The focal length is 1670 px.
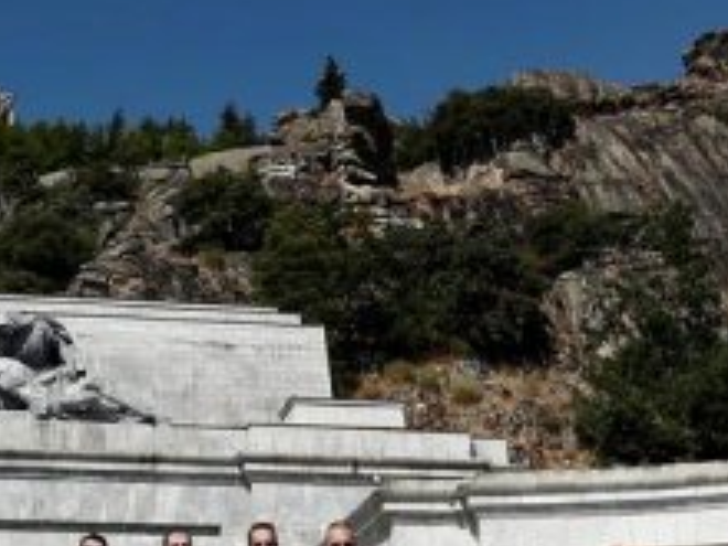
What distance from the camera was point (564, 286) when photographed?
224 ft

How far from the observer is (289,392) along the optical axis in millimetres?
29849

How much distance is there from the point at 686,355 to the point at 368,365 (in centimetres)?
1117

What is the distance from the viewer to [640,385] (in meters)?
56.1

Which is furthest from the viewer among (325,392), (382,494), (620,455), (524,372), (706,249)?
(706,249)

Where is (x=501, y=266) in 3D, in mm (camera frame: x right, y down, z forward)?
(5169, -249, 63802)

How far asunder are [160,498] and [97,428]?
1.43 meters

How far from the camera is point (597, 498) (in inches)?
871

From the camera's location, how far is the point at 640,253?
71.9 metres

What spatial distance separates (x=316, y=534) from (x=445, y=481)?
8.43 feet

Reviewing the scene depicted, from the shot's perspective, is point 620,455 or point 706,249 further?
point 706,249

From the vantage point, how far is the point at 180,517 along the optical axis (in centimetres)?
2427

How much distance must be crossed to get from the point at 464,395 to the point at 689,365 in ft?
26.6

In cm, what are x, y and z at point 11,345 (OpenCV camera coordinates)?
(-562, 116, 2623)

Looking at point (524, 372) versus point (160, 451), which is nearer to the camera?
point (160, 451)

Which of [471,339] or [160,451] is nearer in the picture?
[160,451]

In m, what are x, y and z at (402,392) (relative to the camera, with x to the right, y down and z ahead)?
(1.32, 4.22, 59.30)

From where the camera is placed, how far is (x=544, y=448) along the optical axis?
187ft

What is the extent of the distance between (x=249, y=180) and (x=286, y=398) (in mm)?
46639

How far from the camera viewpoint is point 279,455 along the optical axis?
81.8 feet

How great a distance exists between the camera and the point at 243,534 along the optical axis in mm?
24315

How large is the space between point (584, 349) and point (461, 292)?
5621 mm

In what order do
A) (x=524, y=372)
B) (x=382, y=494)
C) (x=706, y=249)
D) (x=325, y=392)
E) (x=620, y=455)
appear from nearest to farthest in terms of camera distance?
(x=382, y=494), (x=325, y=392), (x=620, y=455), (x=524, y=372), (x=706, y=249)
